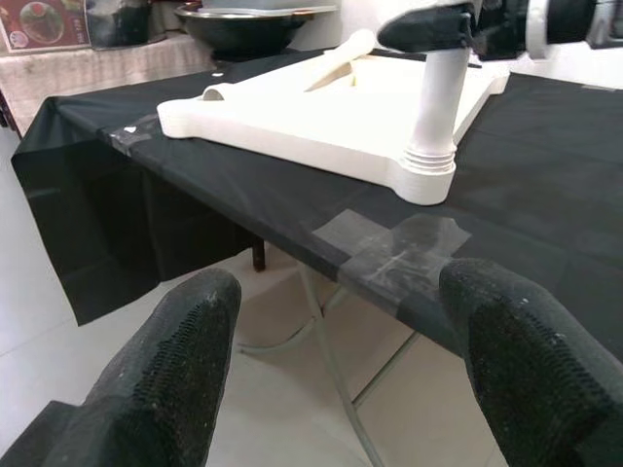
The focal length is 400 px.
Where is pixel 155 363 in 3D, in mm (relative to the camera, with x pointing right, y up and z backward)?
(-26, -22, -65)

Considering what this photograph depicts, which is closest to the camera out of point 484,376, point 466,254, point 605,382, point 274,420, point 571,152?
point 605,382

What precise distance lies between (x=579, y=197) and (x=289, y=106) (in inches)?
13.92

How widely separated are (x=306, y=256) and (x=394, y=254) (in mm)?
71

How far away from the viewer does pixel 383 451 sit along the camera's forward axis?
833mm

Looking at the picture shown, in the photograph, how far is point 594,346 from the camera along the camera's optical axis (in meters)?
0.064

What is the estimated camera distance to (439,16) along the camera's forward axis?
267 millimetres

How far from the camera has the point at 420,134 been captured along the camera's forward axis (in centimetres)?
35.5

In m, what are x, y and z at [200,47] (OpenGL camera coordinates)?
(-0.337, 0.537, -1.160)

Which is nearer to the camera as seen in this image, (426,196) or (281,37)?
(426,196)

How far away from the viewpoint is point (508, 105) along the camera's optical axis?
653 mm

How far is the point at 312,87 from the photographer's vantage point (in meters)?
0.625

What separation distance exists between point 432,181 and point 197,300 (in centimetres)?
31.8

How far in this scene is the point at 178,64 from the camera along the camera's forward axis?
1.121m

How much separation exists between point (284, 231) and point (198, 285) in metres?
0.252

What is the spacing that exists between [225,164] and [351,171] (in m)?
0.141

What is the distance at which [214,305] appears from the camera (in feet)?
0.273

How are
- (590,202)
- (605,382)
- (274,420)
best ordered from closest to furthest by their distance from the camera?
1. (605,382)
2. (590,202)
3. (274,420)

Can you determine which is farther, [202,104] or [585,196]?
[202,104]

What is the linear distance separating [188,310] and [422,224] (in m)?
0.299

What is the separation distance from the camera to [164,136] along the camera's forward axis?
0.502 meters

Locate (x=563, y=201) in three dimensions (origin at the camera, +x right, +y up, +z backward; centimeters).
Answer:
(24.4, 2.8, -39.0)

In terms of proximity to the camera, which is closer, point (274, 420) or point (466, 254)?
point (466, 254)
